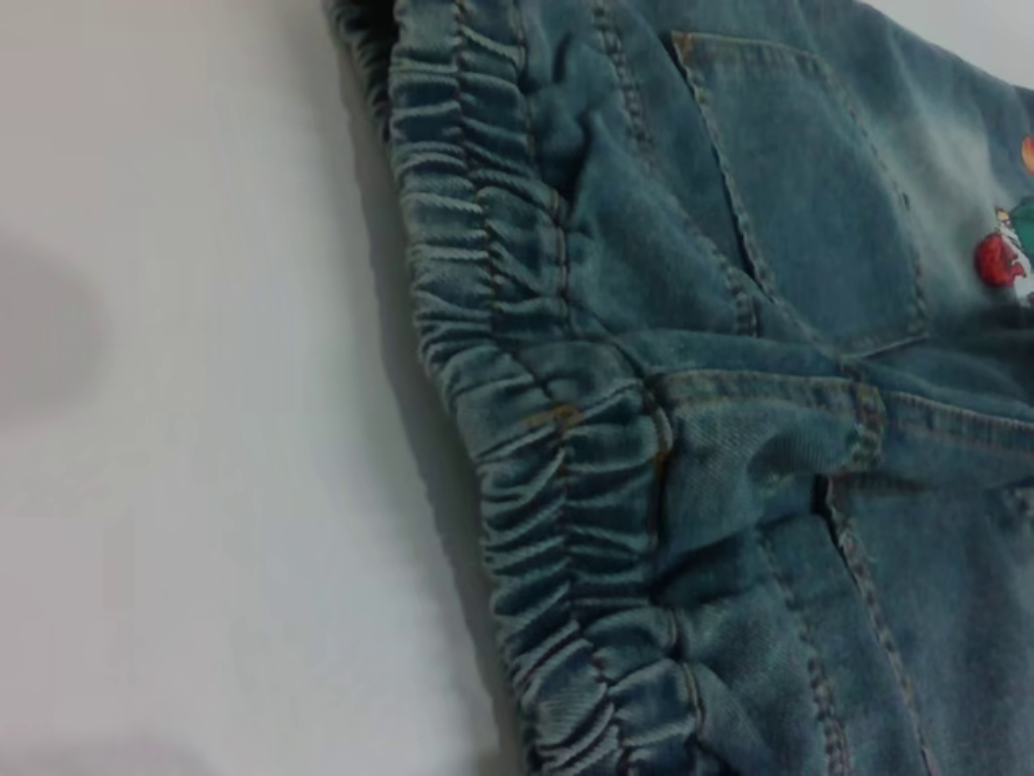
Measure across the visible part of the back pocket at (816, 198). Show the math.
Real size: about 12.4 cm
Opposite edges: (763, 42), (868, 351)
Apparent size = sqrt((868 - 763)^2 + (351 - 42)^2) = 326 px
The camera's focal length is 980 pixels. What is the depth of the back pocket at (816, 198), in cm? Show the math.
Depth = focal length * real size / apparent size = 980 * 12.4 / 326 = 37.3 cm
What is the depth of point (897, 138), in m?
0.437
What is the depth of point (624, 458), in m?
0.234
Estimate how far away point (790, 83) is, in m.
0.381
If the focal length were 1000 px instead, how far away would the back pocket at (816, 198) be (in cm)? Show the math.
Depth = focal length * real size / apparent size = 1000 * 12.4 / 326 = 38.0 cm
